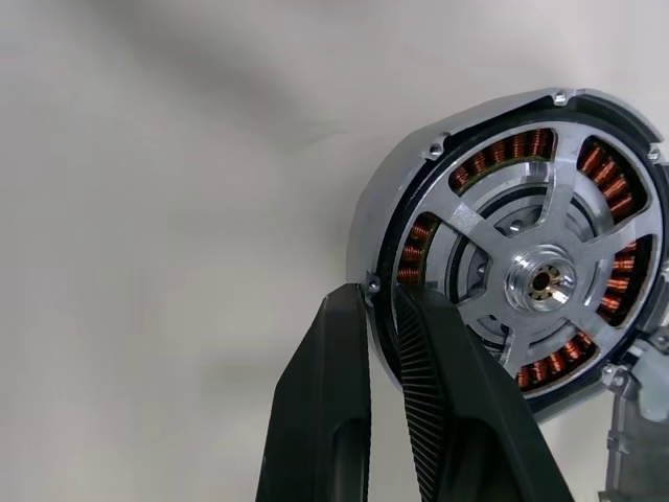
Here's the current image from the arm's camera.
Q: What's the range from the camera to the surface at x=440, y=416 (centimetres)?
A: 6.0 centimetres
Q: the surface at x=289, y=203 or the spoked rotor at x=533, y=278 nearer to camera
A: the spoked rotor at x=533, y=278
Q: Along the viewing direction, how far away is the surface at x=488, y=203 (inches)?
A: 3.7 inches
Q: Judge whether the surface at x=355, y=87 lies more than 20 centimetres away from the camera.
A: no
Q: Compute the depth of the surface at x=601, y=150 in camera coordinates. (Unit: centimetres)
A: 9.5 centimetres
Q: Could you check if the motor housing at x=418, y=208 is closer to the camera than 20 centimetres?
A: yes
